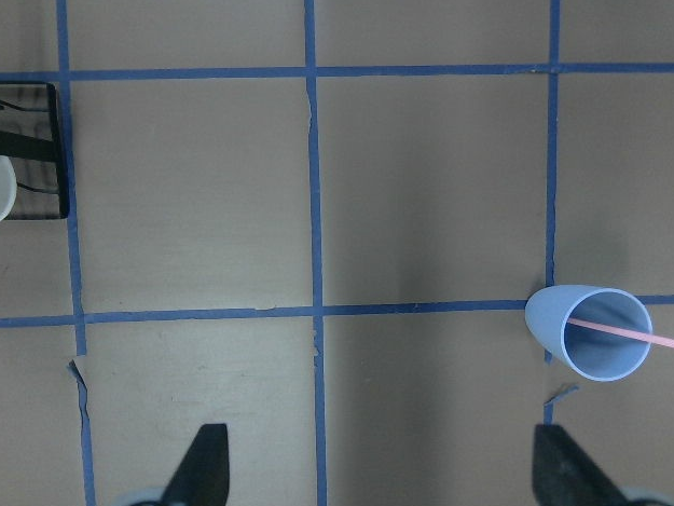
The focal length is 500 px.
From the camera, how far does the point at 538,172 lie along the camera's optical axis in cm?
50.9

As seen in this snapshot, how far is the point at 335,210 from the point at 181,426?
0.904 feet

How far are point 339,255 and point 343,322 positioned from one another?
7.0 cm

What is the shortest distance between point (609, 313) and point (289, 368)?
315 millimetres

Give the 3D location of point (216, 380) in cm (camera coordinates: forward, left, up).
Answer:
(51.7, 12.5, -13.2)

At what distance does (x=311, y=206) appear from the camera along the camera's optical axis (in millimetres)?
506

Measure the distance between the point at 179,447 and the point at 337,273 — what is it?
245mm

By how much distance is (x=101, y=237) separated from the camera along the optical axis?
0.502 m

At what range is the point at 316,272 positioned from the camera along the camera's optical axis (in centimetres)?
51.1

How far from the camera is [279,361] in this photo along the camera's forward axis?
0.517m

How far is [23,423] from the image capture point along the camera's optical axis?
514 mm

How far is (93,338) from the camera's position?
51.0cm

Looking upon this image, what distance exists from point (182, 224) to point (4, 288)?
0.191 meters

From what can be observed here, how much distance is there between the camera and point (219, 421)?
520 millimetres

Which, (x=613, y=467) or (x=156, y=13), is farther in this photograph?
(x=613, y=467)

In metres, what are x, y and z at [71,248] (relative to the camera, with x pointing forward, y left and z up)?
(0.502, 0.266, 0.004)

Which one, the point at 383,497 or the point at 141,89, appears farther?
the point at 383,497

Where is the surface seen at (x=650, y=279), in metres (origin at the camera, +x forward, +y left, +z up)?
(0.521, -0.330, -0.028)

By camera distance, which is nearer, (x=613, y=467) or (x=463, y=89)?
(x=463, y=89)

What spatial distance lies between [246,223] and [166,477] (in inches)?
11.01

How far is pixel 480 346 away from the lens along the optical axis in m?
0.522
